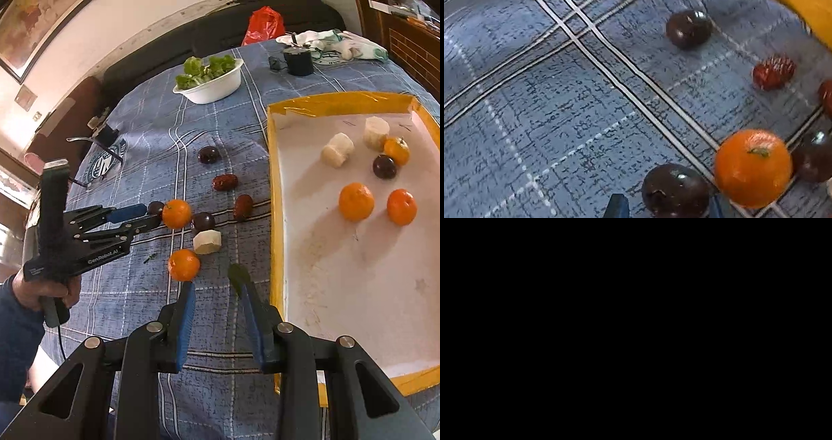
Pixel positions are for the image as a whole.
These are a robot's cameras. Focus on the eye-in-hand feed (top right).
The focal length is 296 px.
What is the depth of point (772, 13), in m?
0.21
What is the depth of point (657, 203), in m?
0.12
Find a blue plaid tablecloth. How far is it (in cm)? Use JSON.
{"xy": [503, 100], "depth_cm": 15.9}
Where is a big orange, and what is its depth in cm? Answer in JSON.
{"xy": [752, 168], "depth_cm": 12.2}
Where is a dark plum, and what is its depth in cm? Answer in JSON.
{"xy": [676, 194], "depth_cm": 12.1}
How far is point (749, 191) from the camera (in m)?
0.12
